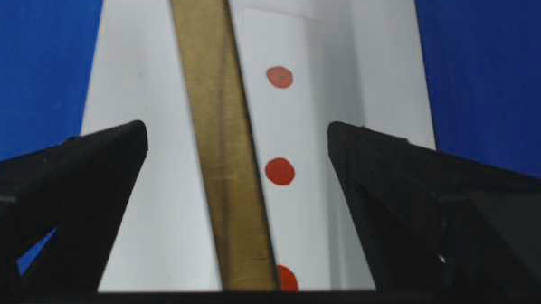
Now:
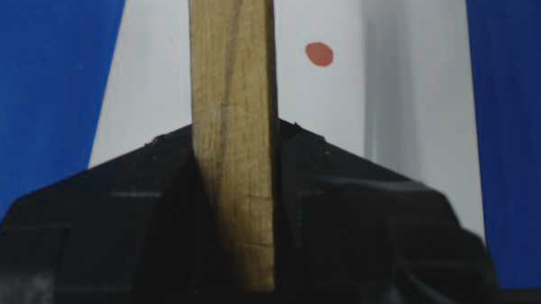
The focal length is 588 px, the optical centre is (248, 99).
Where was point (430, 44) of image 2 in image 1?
[384, 60]
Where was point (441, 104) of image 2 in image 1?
[398, 115]
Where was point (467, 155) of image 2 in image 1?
hidden
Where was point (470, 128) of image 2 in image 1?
[427, 135]
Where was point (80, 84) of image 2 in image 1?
[58, 121]
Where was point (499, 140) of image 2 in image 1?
[455, 144]
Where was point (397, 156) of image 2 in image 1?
hidden
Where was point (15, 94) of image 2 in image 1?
out of view
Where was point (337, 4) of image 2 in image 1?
[294, 30]
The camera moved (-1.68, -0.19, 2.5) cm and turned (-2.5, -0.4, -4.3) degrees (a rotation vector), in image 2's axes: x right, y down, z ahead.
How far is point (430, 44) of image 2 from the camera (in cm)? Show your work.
Same point in image 1: (384, 60)
Lens distortion: small
With the camera's turn undone = (384, 60) rotated by (2.5, 0.4, 4.3) degrees = (392, 45)
Shift in x = 392 - 430 = -38 px
Pixels from centre = 392 - 248 = 144 px
Depth = (focal length * move right - pixels from centre * move ahead) / shift = (588 * (-1.68) - 144 * 2.5) / (-38) = (-987.84 - 360) / (-38) = -1347.84 / (-38) = 35.5 cm
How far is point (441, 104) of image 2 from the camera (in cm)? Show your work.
Same point in image 1: (398, 115)
Lens distortion: small
With the camera's turn undone = (398, 115) rotated by (2.5, 0.4, 4.3) degrees = (402, 101)
Shift in x = 402 - 441 = -39 px
Pixels from centre = 402 - 248 = 154 px
Depth = (focal length * move right - pixels from centre * move ahead) / shift = (588 * (-1.68) - 154 * 2.5) / (-39) = (-987.84 - 385) / (-39) = -1372.84 / (-39) = 35.2 cm
